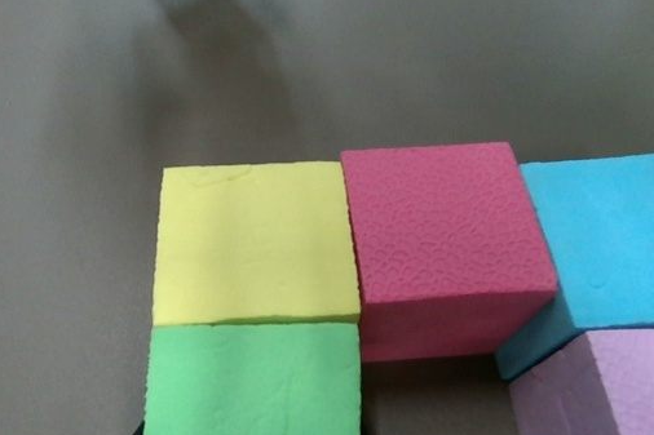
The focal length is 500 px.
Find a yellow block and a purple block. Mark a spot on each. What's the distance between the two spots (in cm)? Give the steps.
Yellow block: pixel (253, 236), depth ≈ 15.8 cm
Purple block: pixel (605, 411), depth ≈ 13.7 cm
Difference across the image ≈ 11.0 cm
Depth difference = 15.8 - 13.7 = 2.1 cm
Distance = √(difference across the image² + depth difference²) = √(11.0² + 2.1²) = 11.2 cm
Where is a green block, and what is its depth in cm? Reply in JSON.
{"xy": [251, 421], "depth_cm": 13.5}
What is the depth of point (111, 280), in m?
0.220
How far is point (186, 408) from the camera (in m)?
0.136
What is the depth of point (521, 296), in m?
0.153
